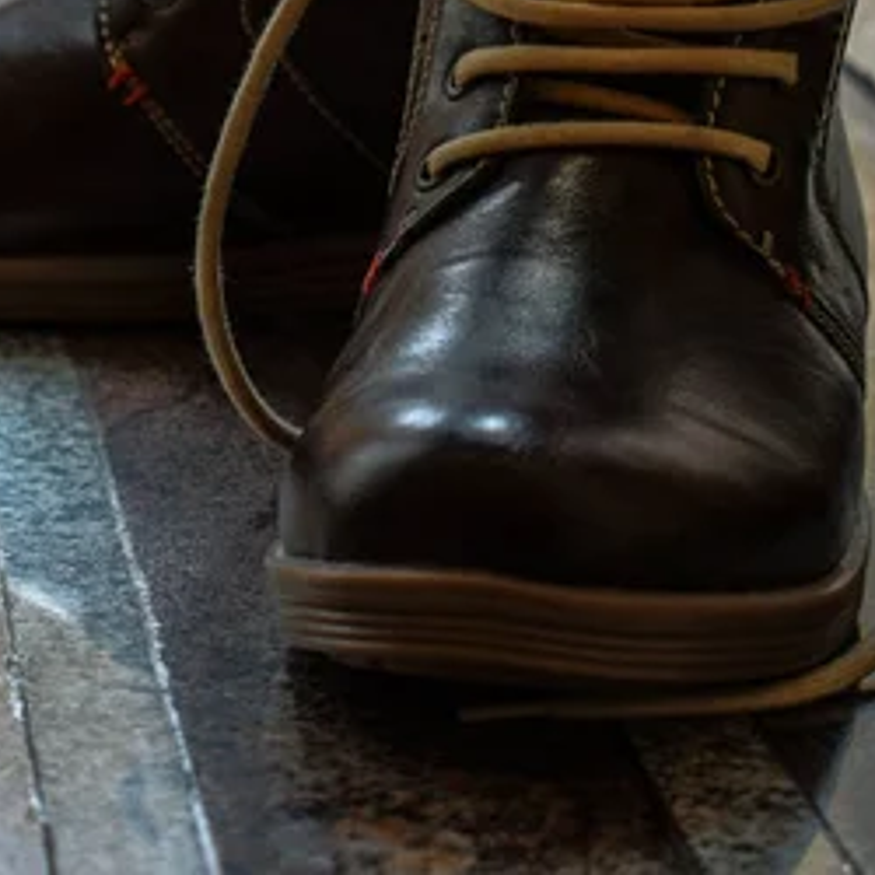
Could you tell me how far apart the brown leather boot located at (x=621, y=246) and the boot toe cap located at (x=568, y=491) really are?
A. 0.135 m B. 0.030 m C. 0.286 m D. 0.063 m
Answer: D
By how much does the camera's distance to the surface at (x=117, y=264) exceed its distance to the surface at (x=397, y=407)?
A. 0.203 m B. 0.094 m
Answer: A
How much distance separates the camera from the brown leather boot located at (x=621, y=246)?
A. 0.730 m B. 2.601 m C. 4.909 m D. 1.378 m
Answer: A
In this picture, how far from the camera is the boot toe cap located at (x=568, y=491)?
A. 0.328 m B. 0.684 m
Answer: B
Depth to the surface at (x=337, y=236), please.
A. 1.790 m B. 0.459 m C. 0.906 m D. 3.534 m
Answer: C
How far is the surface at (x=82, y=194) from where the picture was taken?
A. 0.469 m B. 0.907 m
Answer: B
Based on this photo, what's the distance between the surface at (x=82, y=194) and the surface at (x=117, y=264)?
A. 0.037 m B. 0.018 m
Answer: B
